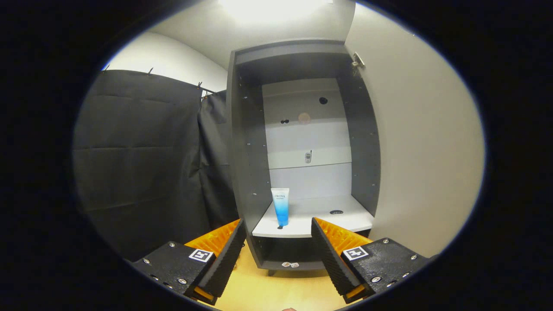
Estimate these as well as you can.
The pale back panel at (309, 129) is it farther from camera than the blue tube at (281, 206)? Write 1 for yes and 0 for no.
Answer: 1
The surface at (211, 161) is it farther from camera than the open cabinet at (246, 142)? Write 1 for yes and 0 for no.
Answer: 1
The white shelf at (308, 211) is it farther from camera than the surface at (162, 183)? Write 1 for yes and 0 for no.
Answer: 0
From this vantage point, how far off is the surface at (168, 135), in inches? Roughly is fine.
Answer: 30 inches
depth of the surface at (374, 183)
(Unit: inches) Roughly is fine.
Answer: 13 inches
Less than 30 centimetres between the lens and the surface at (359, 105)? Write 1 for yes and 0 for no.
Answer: 0
